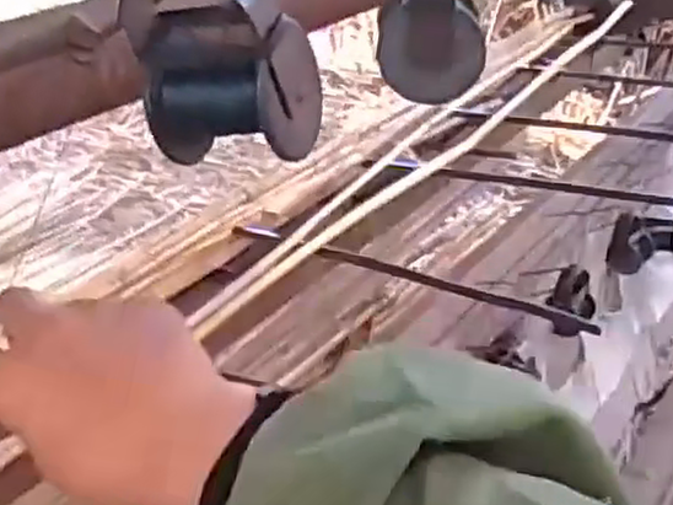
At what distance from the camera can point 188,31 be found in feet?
1.004

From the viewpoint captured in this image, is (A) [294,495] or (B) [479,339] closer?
(A) [294,495]

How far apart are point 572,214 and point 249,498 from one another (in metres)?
0.772

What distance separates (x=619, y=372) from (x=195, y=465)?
0.948m

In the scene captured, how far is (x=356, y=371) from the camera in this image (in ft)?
0.971

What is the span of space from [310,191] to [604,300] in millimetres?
576

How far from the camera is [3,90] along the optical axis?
52.2cm

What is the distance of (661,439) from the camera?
4.353 ft

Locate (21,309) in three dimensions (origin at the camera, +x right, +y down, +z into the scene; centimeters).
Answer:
(-13.1, 2.3, 38.7)

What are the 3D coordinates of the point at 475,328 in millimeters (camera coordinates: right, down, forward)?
(130, 70, 835)

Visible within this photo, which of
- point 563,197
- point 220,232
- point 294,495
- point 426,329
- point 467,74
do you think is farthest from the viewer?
point 563,197

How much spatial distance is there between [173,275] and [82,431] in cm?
30.6

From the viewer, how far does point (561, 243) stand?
97.3cm

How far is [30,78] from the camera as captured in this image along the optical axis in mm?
531

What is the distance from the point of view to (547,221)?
37.58 inches

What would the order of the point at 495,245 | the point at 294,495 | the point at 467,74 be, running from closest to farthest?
the point at 294,495 < the point at 467,74 < the point at 495,245

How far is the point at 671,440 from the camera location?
4.251ft

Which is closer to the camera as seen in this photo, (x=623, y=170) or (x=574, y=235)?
(x=574, y=235)

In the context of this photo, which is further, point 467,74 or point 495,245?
point 495,245

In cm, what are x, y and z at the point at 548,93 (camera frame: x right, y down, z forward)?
(29.3, -21.9, 121.2)

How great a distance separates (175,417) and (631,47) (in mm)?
1171

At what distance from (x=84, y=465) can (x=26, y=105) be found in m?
0.257

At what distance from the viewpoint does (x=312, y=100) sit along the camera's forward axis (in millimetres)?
304
